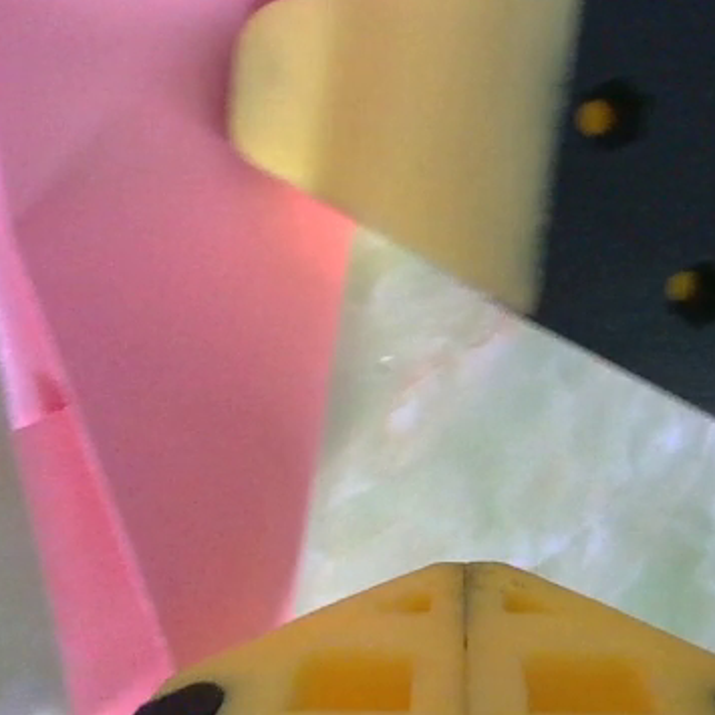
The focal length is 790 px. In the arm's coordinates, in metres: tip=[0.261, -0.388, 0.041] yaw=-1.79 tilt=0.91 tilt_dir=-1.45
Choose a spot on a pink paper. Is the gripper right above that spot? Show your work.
Pink paper: at (164, 282)
Spot straight below the gripper: (326, 489)
Error right in the image ≈ -0.023 m
Error up in the image ≈ 0.033 m
Image right, in the arm's axes = (cos(yaw), sin(yaw)) = (cos(-1.79), sin(-1.79)) = (-0.217, -0.976)
Image up, in the arm's axes = (-sin(yaw), cos(yaw)) = (0.976, -0.217)
Move = error right × image right + error up × image up = -0.023 × (-0.217, -0.976) + 0.033 × (0.976, -0.217) = (0.037, 0.015) m
Goal = tip + move = (0.261, -0.388) + (0.037, 0.015) = (0.298, -0.373) m
Length of the move = √(0.037² + 0.015²) = 0.040 m
Lined up (within 0.02 m)? 0.040 ≥ 0.02, so no
